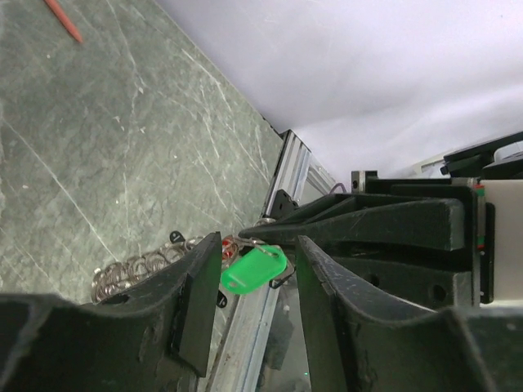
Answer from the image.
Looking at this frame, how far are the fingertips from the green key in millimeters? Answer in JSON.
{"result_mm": 46}

